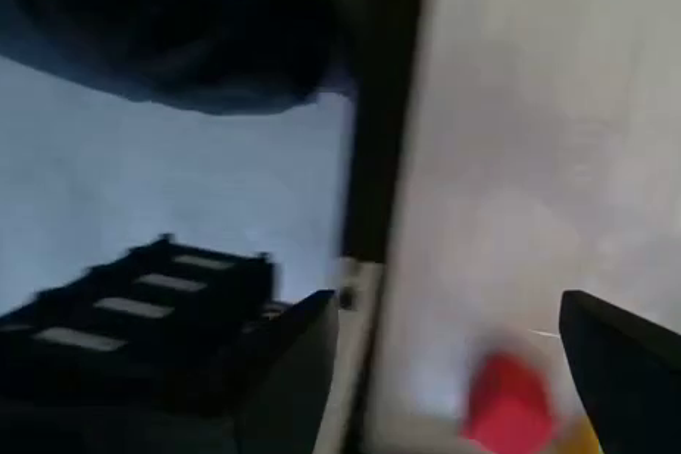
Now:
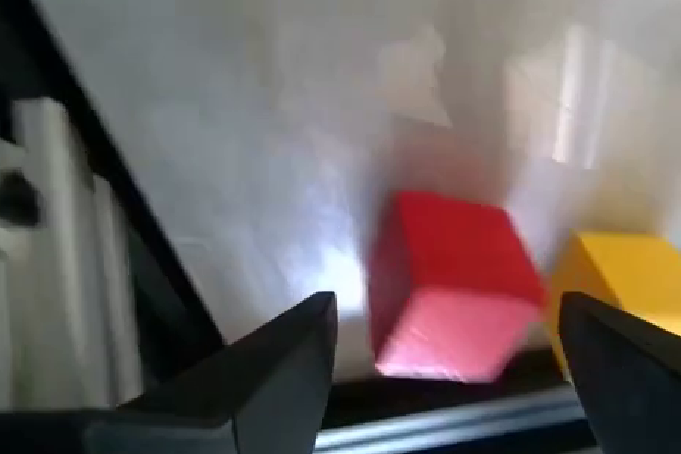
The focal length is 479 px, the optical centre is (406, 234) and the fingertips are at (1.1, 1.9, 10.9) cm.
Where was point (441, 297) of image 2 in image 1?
[510, 402]
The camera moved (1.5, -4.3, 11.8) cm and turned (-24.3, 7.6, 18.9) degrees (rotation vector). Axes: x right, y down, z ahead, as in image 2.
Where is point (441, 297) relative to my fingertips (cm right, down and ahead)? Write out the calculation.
In image 1: (510, 402)
Lens distortion: small
Corrected for the turn = (510, 402) rotated by (24.3, -7.6, -18.9) degrees = (455, 165)
Disparity in y = 165 - 297 = -132 px
Pixels from centre = 165 - 234 = -69 px
Depth = (focal length × move down - pixels from centre × move ahead) / disparity = (479 × (-4.3) - (-69) × 11.8) / (-132) = (-2059.7 - (-814.2)) / (-132) = -1245.5 / (-132) = 9.4 cm
Right of the camera = (x - centre x) × depth / focal length = (441 - 406) × 9.4 / 479 = 0.7 cm
Down from the camera = (y - centre y) × depth / focal length = (297 - 234) × 9.4 / 479 = 1.2 cm
From the fingertips = (right, down, depth) - fingertips = (0.7, 1.2, 9.4) - (1.1, 1.9, 10.9) = (-0.4, -0.7, -1.5) cm
Between the fingers? maybe
